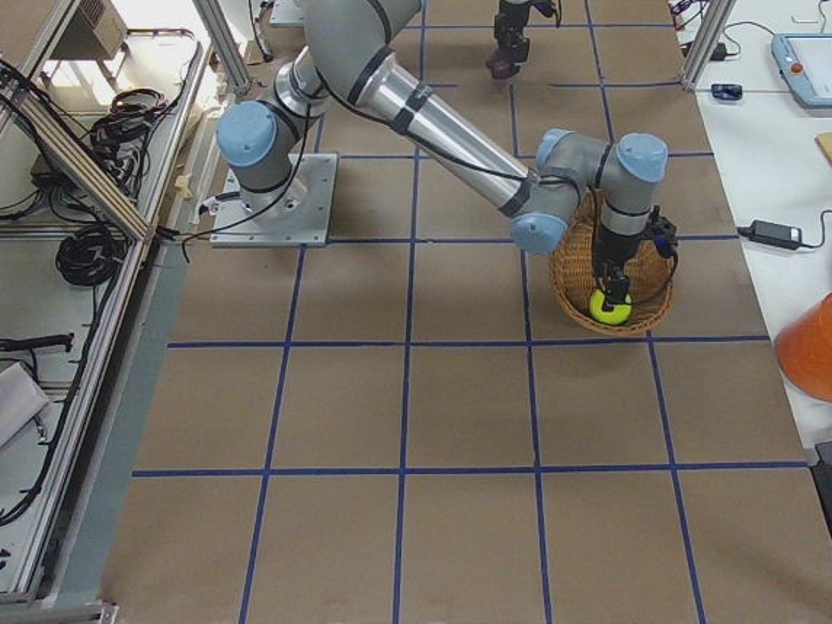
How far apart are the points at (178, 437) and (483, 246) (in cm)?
69.5
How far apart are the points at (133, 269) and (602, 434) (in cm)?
174.4
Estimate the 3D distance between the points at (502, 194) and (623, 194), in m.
0.195
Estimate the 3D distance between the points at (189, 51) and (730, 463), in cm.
262.9
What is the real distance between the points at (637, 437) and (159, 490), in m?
0.849
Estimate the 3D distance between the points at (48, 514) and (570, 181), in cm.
173.2
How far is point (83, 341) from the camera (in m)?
1.772
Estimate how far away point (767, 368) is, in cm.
103.2
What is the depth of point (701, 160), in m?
1.289
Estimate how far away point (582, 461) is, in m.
0.953
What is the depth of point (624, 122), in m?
1.351
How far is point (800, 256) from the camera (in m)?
1.250
